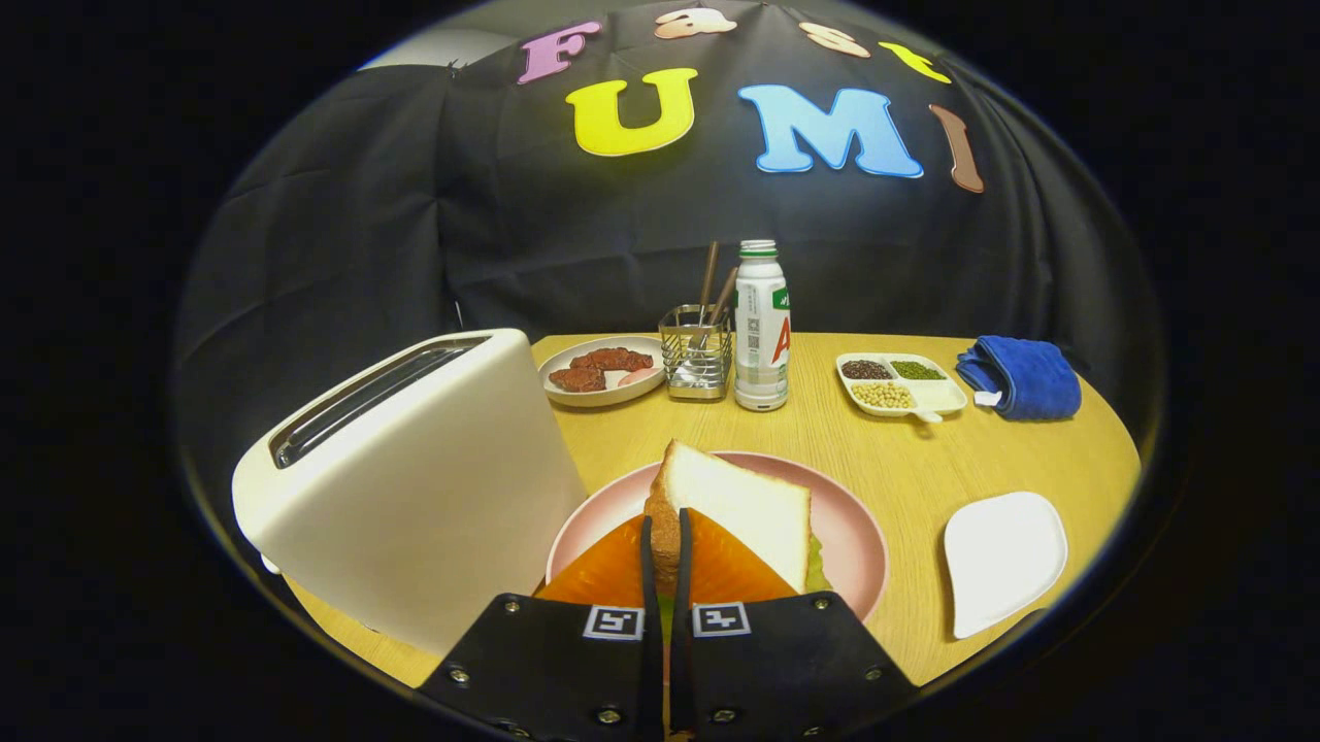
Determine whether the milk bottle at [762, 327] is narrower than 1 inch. Nope
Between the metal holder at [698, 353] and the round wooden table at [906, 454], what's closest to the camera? The round wooden table
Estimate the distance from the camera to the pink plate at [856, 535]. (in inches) 7.3 inches
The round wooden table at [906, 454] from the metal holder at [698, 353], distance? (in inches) 10.8 inches
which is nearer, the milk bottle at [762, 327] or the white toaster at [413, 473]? The white toaster
